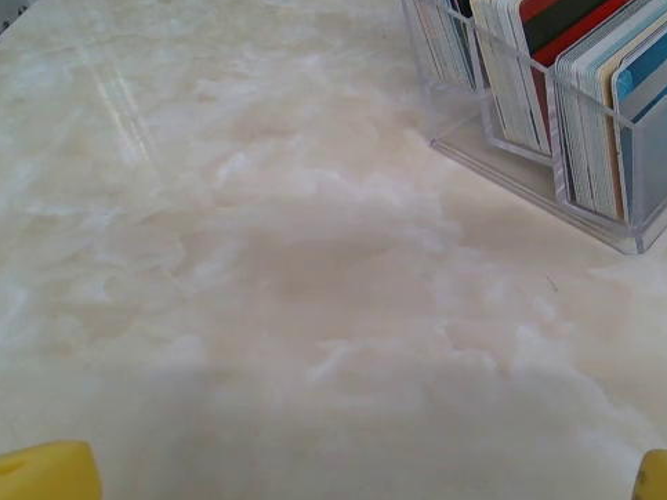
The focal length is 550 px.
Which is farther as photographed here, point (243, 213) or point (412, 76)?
point (412, 76)

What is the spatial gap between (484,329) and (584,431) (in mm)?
43

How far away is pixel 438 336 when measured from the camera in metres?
0.174

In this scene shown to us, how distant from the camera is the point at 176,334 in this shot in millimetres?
184

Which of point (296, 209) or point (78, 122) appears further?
point (78, 122)

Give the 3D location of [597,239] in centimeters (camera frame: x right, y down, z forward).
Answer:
(9.7, -0.4, 19.4)

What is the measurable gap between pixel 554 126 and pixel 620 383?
86mm

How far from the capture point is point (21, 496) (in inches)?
2.96

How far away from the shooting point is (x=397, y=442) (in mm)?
152

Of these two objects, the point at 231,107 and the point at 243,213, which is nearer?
the point at 243,213

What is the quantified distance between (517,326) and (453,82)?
0.331ft

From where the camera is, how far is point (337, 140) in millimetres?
245

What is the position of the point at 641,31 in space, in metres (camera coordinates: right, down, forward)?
(0.100, -0.071, 0.174)

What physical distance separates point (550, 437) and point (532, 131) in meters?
0.106

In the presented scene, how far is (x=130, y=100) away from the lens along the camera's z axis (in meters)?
0.281

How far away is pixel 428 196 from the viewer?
21.7 cm

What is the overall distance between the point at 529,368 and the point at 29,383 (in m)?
0.159

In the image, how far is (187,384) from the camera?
0.562 ft

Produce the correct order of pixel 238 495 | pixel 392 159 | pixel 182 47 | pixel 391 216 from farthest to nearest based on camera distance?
1. pixel 182 47
2. pixel 392 159
3. pixel 391 216
4. pixel 238 495

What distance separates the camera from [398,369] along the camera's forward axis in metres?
0.168

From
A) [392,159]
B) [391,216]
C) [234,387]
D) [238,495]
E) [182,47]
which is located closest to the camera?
[238,495]

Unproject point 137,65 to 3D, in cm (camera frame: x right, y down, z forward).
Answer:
(-10.6, -9.9, 30.3)

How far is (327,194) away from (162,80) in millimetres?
128
